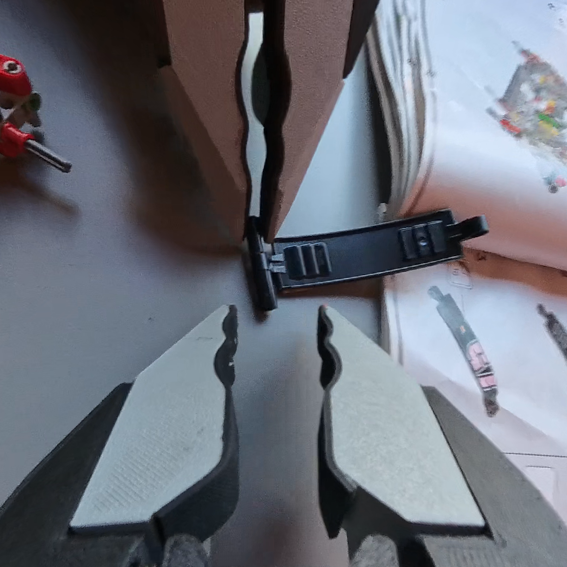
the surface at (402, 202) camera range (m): 0.18
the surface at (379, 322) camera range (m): 0.18
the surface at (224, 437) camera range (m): 0.07
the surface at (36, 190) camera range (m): 0.15
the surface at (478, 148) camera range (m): 0.18
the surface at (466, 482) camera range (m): 0.07
